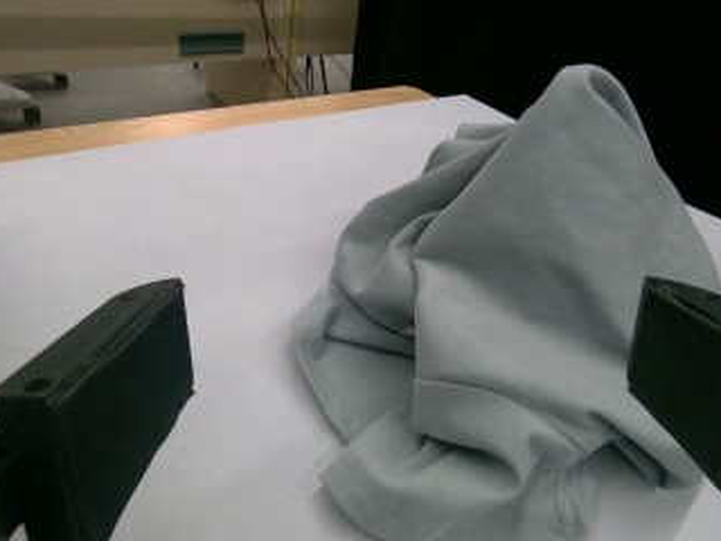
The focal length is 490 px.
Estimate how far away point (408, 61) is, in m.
1.22
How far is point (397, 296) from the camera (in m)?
0.25
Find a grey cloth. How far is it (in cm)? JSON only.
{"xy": [465, 323], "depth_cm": 22.8}
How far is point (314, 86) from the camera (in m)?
1.98
